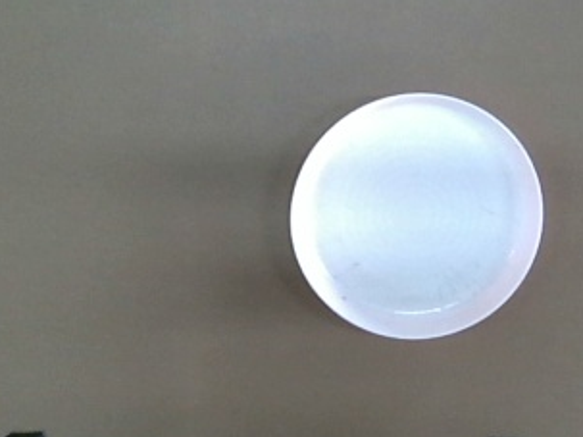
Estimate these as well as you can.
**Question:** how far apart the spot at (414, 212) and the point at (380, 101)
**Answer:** Around 0.090 m, point to point.

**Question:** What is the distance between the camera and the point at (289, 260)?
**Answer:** Roughly 0.575 m from the viewpoint.

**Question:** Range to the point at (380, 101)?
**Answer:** Looks like 0.526 m.

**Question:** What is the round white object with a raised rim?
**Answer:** A plate or shallow dish.

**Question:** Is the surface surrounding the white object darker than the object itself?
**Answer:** Yes, it is darker.

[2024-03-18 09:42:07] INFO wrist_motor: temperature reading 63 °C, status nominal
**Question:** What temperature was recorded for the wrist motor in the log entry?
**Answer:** The recorded wrist motor temperature was 63 °C.

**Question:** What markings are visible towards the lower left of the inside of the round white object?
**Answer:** Small dark specks.

